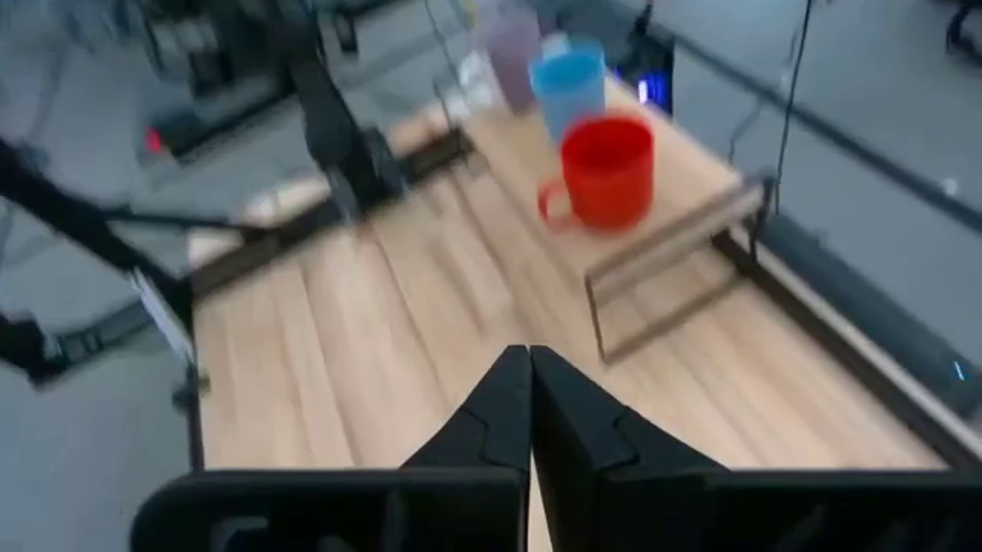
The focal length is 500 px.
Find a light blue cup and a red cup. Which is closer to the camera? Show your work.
Light blue cup: pixel (568, 71), depth ≈ 58.0 cm
Red cup: pixel (605, 183), depth ≈ 46.2 cm
Comparison: 46.2 < 58.0
Answer: red cup
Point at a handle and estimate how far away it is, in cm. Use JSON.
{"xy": [563, 221], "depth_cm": 56.0}
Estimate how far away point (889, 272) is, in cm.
148.6
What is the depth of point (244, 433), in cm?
68.9
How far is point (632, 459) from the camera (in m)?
0.06
